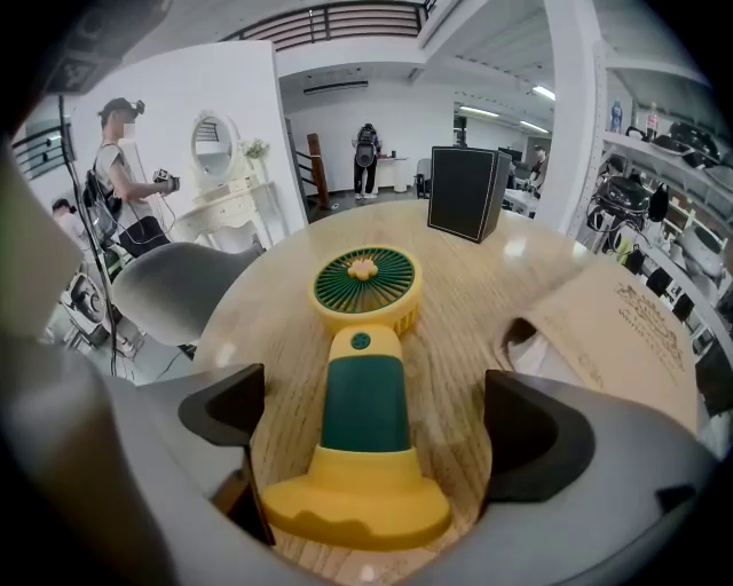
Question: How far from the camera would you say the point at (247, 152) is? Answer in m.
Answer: approx. 1.058 meters

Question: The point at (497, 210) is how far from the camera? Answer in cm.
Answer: approx. 20.7 centimeters

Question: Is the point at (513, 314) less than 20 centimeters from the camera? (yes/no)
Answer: yes

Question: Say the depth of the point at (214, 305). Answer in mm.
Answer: approx. 359 millimeters

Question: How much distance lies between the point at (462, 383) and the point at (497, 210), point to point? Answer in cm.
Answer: approx. 24.8 centimeters

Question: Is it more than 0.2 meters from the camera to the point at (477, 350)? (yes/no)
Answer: no

